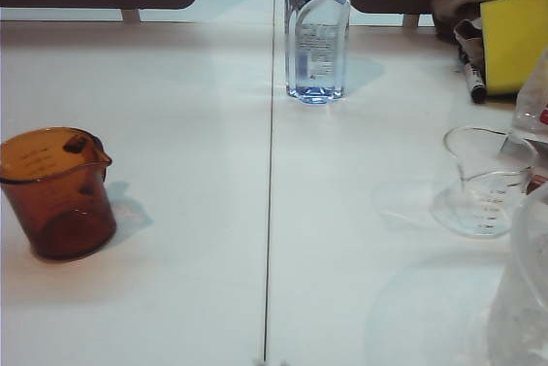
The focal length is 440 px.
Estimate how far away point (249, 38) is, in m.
0.596
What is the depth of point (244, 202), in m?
0.319
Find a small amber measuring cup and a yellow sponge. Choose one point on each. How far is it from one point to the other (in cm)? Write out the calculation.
Small amber measuring cup: pixel (76, 228), depth ≈ 26.1 cm
Yellow sponge: pixel (518, 24), depth ≈ 46.0 cm
Gap in the image plane ≈ 40.5 cm
Depth gap = 46.0 - 26.1 = 19.9 cm
Total distance = √(gap in the image plane² + depth gap²) = √(40.5² + 19.9²) = 45.1 cm
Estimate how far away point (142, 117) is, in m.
0.412
